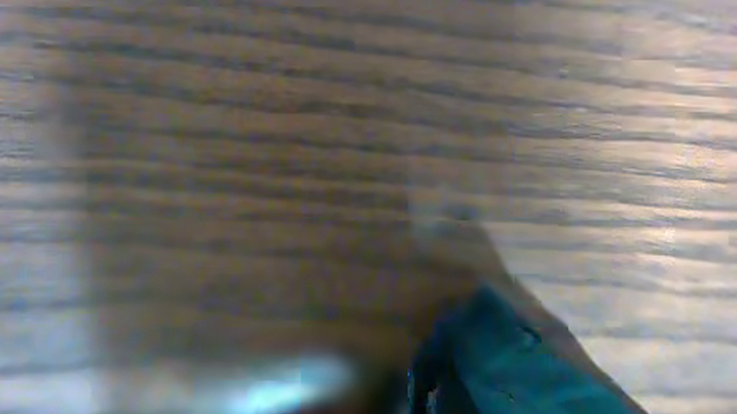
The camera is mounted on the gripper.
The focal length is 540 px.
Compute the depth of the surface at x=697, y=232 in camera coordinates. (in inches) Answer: 4.4 in
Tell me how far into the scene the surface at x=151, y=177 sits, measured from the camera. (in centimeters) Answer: 9.5 cm
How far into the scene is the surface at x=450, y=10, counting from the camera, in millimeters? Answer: 97 mm
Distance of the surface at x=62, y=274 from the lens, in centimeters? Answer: 9.6 cm
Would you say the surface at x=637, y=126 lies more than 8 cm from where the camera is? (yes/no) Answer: Yes
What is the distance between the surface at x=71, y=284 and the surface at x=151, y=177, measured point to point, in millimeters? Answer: 23 mm
